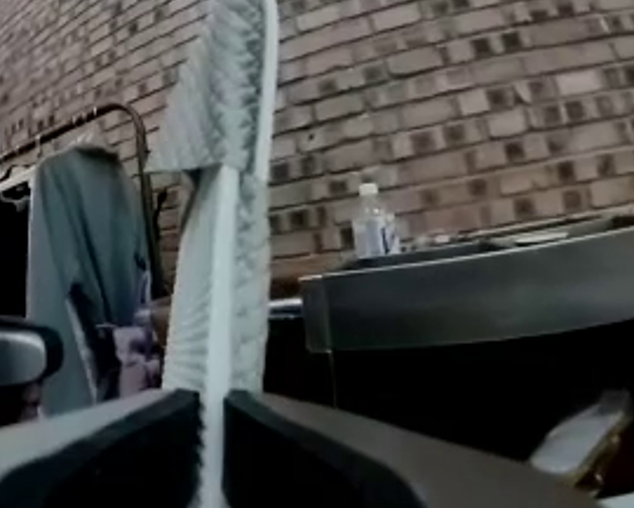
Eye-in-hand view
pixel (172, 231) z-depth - 95.1 centimetres.
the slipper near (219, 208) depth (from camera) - 12.2 centimetres.
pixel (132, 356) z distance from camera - 62.4 centimetres.
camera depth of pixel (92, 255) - 64.6 centimetres.
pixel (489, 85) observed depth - 75.4 centimetres.
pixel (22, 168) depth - 80.4 centimetres.
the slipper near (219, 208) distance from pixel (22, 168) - 110.6 centimetres.
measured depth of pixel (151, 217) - 70.9 centimetres.
